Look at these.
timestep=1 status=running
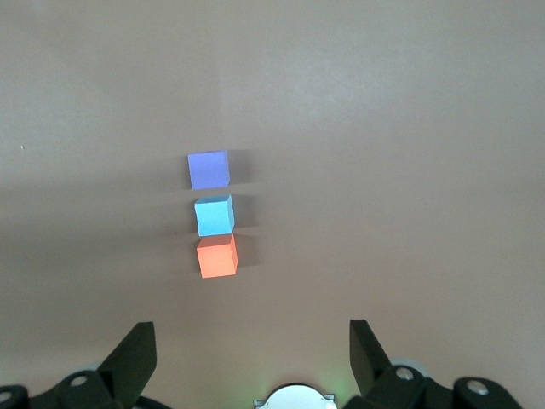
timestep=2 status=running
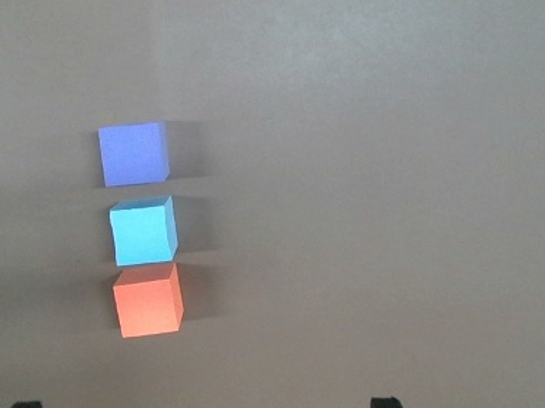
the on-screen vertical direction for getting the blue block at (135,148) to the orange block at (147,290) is down
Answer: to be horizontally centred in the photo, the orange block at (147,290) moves right.
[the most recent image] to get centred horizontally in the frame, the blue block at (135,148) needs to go right.
